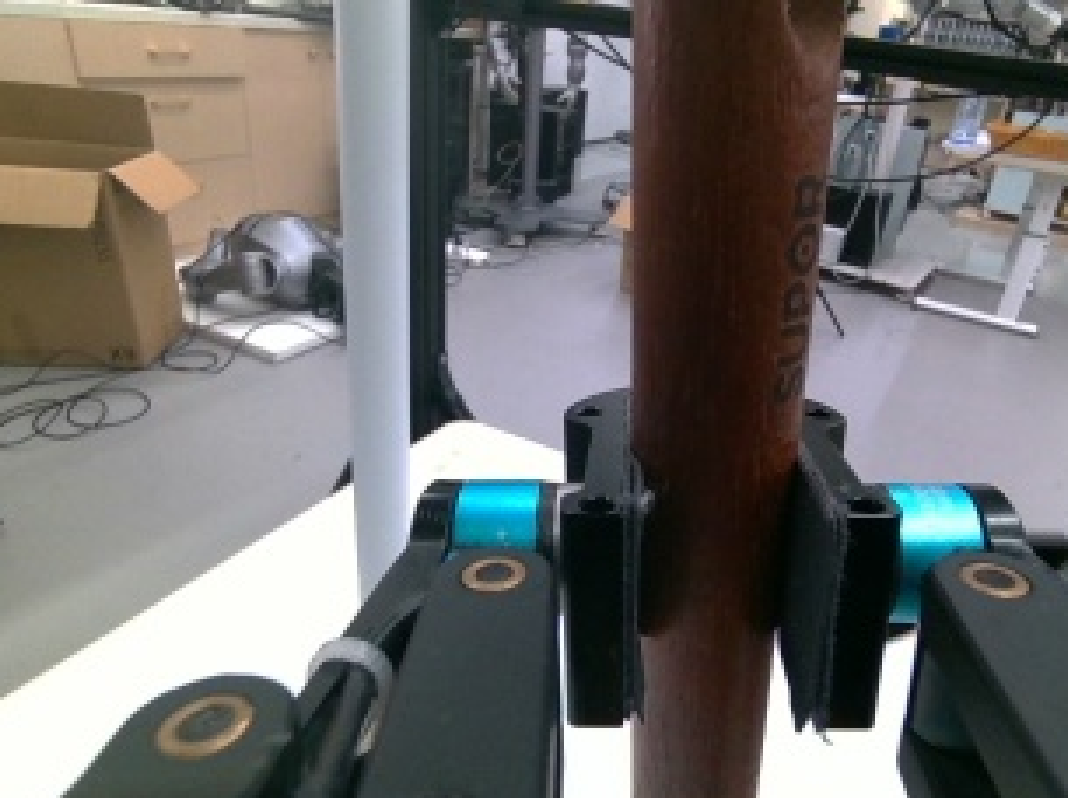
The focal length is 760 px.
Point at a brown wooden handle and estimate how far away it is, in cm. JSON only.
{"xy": [733, 57], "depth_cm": 7.1}
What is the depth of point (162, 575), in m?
1.35
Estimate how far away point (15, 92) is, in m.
1.87
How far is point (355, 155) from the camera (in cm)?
19.3
